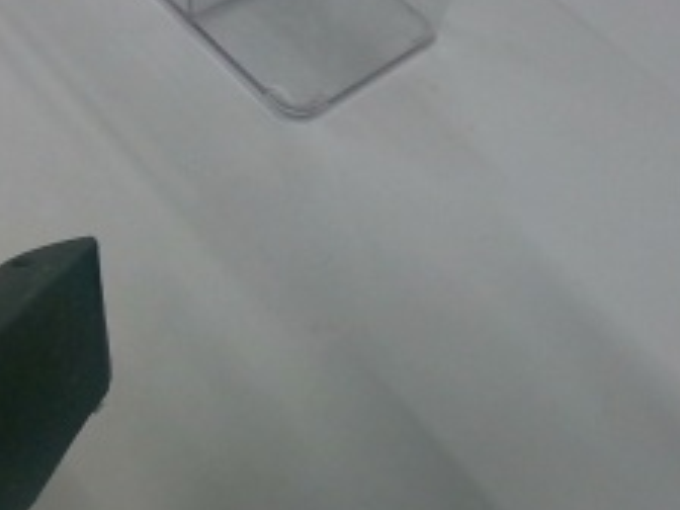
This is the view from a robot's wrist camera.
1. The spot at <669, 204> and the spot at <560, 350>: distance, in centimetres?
Around 5.9 centimetres.
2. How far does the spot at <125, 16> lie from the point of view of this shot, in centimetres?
That's 17.3 centimetres.
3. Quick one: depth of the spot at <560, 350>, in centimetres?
Somewhere near 15.1 centimetres.
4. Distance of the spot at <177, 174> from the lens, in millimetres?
154 millimetres, roughly.
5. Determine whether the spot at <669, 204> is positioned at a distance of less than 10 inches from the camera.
Yes
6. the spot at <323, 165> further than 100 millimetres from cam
Yes
